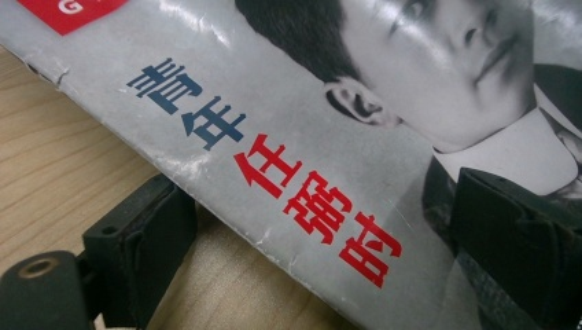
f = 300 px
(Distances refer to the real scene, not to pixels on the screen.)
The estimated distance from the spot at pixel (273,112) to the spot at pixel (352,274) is 53 mm.
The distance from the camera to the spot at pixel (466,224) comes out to 81 mm.
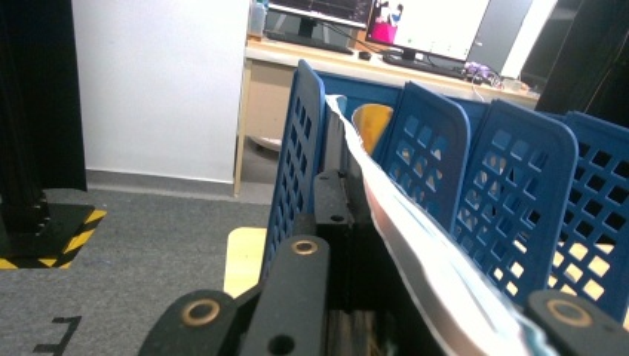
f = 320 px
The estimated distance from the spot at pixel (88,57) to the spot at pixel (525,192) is 1547 mm.
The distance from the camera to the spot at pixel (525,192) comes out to 229 mm.
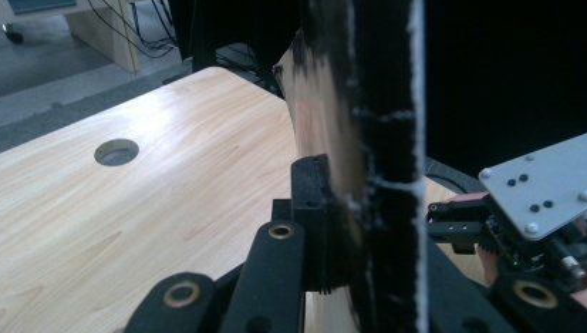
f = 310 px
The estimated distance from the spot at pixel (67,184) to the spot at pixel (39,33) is 1992 mm.
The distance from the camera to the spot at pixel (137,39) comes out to 1577 mm.
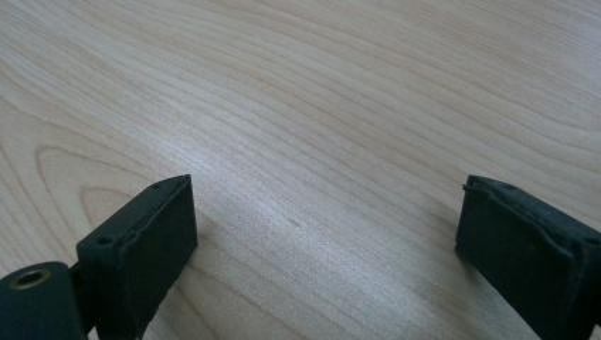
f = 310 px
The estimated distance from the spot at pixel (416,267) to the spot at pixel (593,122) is 96 mm.
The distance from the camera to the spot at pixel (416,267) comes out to 97 mm.
